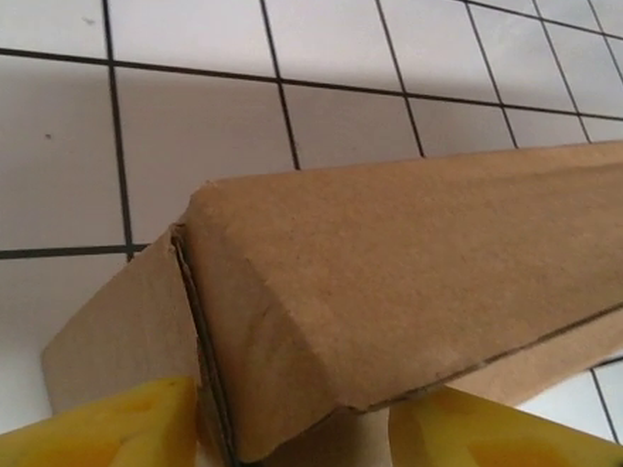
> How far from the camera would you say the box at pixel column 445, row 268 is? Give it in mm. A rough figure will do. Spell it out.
One hundred one millimetres.
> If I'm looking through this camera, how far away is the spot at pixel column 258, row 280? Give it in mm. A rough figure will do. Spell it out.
Eighty-three millimetres.
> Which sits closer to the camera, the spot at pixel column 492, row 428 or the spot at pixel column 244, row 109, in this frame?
The spot at pixel column 492, row 428.
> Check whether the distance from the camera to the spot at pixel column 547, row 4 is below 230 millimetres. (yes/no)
No.
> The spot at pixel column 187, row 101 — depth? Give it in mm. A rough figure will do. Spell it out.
Two hundred ninety-six millimetres.
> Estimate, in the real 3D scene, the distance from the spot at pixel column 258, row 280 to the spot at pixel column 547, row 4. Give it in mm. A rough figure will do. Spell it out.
Five hundred fifty-four millimetres.
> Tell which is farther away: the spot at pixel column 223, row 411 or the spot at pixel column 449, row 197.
The spot at pixel column 449, row 197.
